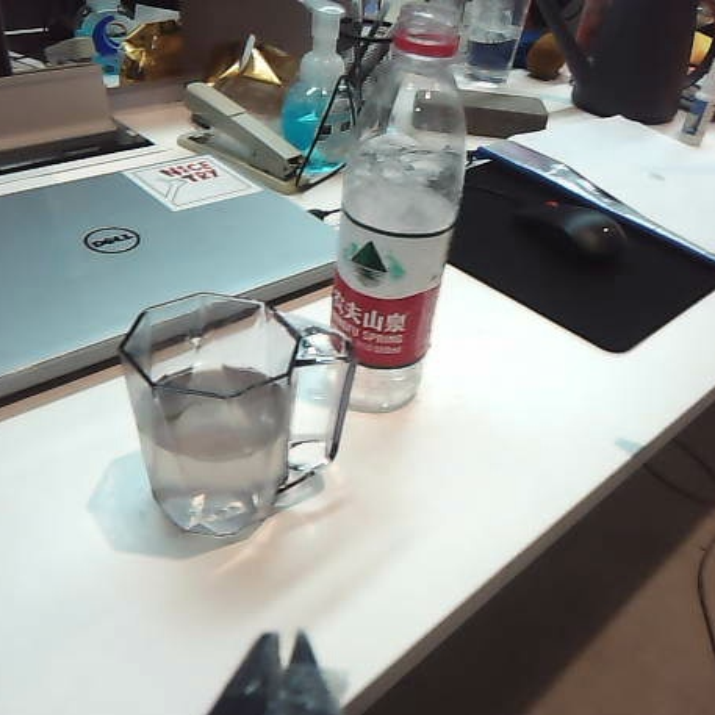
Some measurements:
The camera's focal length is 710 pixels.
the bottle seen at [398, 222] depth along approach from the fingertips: 298 mm
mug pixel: [224, 412]
